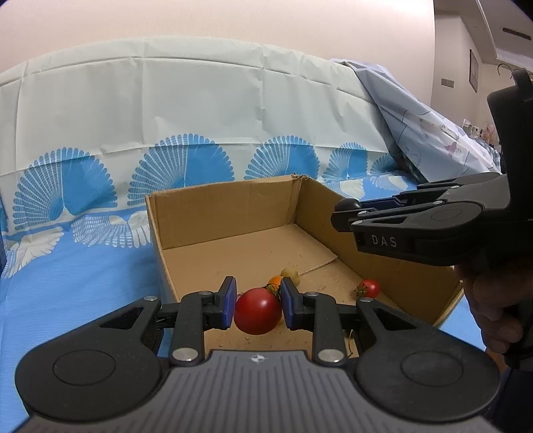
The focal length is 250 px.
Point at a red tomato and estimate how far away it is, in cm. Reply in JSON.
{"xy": [257, 316], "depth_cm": 13.3}
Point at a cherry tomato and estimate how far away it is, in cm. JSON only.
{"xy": [368, 288], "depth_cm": 31.0}
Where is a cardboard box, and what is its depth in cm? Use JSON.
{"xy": [230, 213], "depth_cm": 41.6}
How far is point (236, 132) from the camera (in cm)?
61.2
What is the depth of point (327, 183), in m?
0.798
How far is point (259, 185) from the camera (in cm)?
41.5
